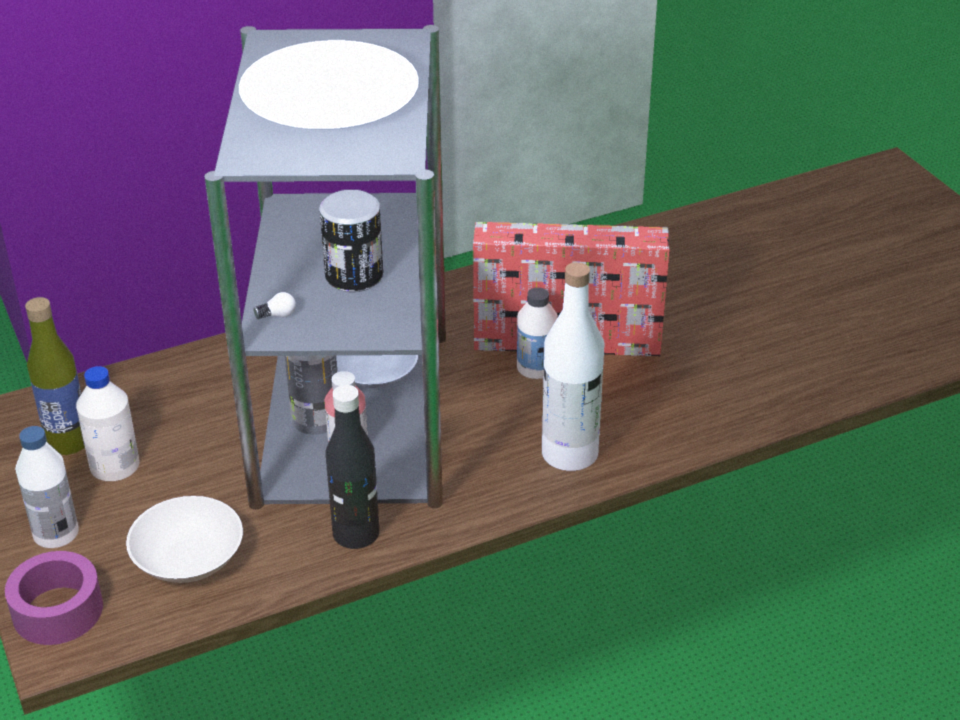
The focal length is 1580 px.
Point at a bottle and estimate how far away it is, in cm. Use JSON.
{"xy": [351, 475], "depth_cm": 190.8}
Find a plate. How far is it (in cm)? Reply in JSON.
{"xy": [328, 84], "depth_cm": 188.6}
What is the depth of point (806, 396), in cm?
221.4
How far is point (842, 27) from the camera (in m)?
4.486
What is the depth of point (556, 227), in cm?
221.0
